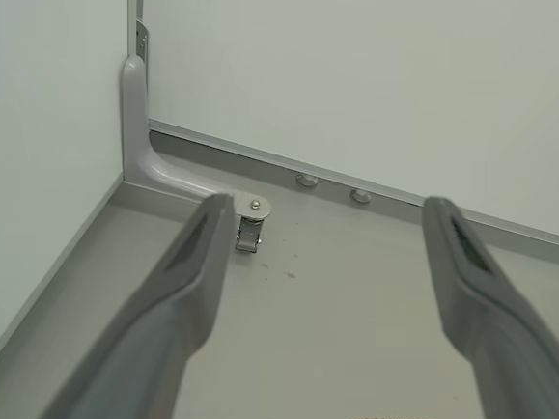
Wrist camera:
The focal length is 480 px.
**How far from the surface at [341, 68] is the surface at [555, 187]?**
39 centimeters

**Please report the distance between the lens and the surface at [106, 276].**
63 centimeters

**Please tell me the depth of the surface at [35, 85] as seen from the camera.**
39 centimeters

**How much is the distance from the surface at [35, 85] to the surface at [261, 380]?**
40 centimeters

**Which has more distance from the camera: the surface at [261, 380] or the surface at [443, 163]?**
the surface at [443, 163]

**Is the surface at [341, 68] at less than 90 centimeters from the camera? Return a boolean.**
true

**From this vantage point, how far off is the surface at [484, 84]?**
61 centimeters

